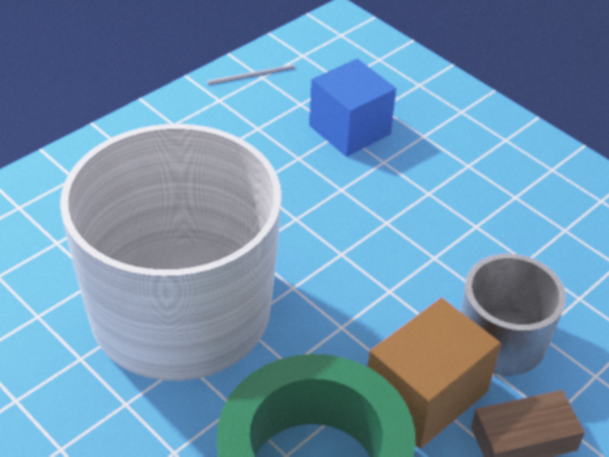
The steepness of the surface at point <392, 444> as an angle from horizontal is 0 degrees.
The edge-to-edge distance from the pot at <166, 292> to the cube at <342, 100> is 0.134 m.
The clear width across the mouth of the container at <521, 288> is 0.057 m.
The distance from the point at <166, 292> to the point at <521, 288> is 0.249 m.
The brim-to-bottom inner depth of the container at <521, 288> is 0.045 m.
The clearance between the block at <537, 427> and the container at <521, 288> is 0.029 m.
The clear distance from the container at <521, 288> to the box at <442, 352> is 0.008 m.
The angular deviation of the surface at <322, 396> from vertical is 0 degrees.
